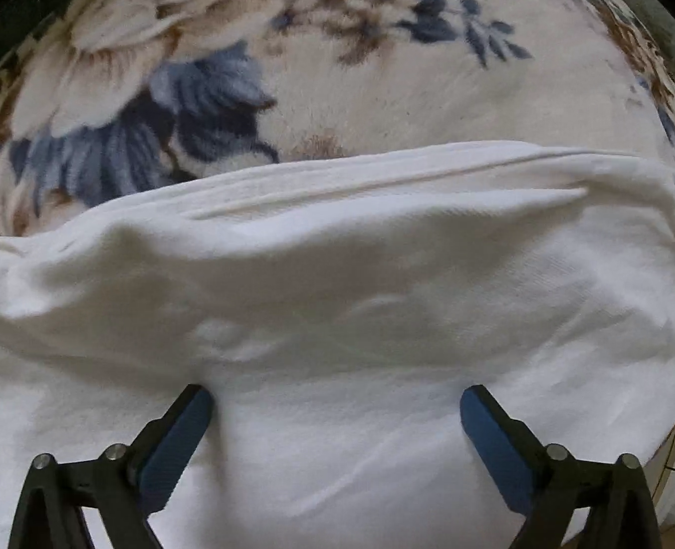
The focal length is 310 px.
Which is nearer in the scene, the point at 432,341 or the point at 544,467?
the point at 544,467

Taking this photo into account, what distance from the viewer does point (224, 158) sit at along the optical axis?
101 millimetres

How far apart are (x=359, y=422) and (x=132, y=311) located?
0.09 metres

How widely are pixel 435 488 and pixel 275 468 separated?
63mm

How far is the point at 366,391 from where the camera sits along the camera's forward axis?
0.327 feet

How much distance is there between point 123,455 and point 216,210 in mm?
80

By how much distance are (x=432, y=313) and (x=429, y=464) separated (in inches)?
2.34

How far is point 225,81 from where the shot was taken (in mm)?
99

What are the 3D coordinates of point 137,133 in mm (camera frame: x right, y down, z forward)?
(-85, -63, 100)

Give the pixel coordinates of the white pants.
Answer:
[332,307]

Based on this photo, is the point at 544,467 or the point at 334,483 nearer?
the point at 544,467

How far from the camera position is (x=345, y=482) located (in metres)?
0.10

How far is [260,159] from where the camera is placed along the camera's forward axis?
101mm

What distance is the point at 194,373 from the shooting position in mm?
97

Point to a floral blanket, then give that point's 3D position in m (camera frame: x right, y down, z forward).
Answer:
(281, 58), at (-0.022, -0.087, 0.099)

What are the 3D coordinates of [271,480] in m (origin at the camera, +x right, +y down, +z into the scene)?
(-0.025, 0.077, 0.094)

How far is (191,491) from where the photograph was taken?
9.1 cm

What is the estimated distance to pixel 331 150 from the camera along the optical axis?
0.10m
